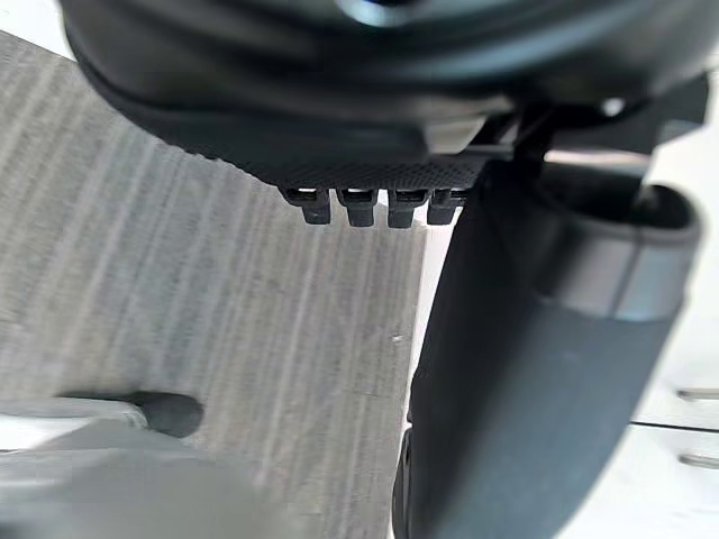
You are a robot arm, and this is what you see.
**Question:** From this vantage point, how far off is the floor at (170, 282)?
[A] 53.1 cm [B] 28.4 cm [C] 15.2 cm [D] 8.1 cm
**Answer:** A

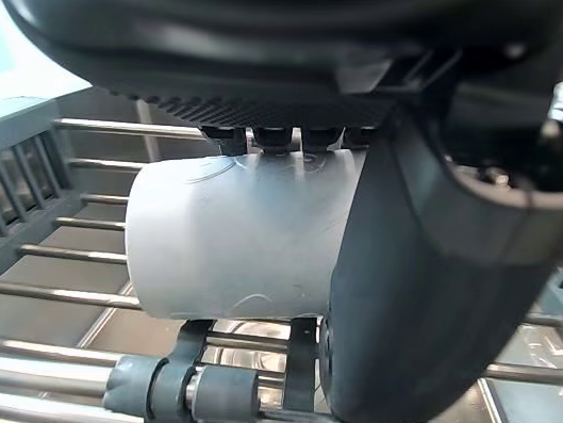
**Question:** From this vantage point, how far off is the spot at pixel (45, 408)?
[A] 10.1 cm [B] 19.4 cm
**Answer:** A

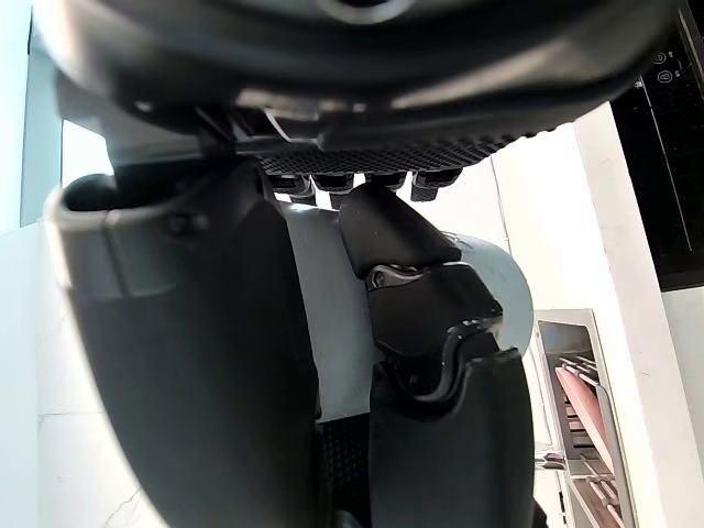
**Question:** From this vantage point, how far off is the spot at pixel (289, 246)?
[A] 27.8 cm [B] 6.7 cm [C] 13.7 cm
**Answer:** B

